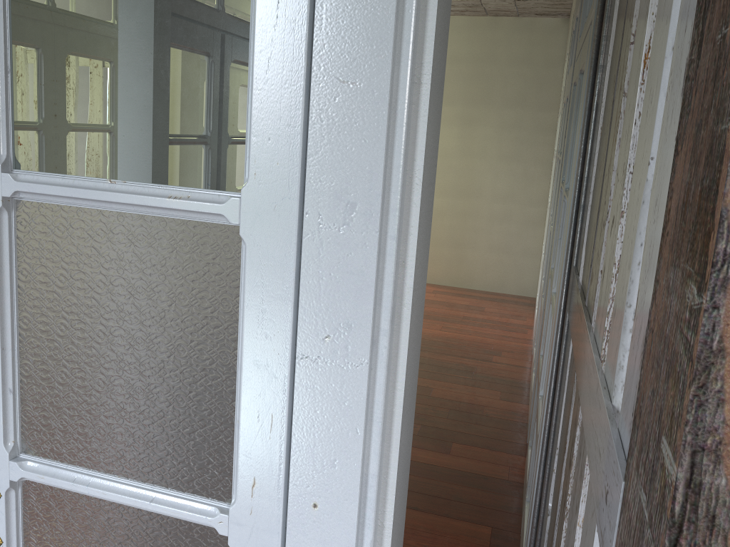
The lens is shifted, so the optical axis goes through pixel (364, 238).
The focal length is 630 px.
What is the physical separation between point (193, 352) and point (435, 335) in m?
4.71

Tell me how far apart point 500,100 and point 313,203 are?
21.1ft

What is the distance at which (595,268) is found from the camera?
1.17 m

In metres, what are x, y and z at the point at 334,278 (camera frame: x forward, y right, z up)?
(0.75, -0.04, -0.05)

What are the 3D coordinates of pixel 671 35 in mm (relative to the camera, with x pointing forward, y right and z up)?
(692, 335, 222)

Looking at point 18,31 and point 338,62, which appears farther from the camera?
point 18,31

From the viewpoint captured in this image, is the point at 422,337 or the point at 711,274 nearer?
the point at 711,274

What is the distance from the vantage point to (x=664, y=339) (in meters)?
0.50

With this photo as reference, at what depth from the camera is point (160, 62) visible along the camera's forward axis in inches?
31.5

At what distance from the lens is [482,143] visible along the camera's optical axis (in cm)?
693

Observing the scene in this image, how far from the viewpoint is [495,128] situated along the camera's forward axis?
687cm

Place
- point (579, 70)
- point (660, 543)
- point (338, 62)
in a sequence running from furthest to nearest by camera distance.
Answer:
point (579, 70) > point (338, 62) > point (660, 543)

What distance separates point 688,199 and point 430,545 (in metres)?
2.55

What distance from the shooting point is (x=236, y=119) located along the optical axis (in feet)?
2.57

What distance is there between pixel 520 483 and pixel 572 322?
80.7 inches

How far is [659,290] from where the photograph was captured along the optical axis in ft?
1.78

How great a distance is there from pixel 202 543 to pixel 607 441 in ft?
1.87

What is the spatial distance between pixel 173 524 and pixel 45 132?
58cm

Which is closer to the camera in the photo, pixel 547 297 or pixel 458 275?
pixel 547 297

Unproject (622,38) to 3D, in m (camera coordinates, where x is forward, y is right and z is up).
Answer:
(1.19, 0.48, 0.38)

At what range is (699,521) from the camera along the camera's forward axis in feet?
1.38

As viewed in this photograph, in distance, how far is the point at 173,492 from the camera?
2.93ft

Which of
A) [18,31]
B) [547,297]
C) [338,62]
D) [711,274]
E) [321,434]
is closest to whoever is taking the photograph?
[711,274]
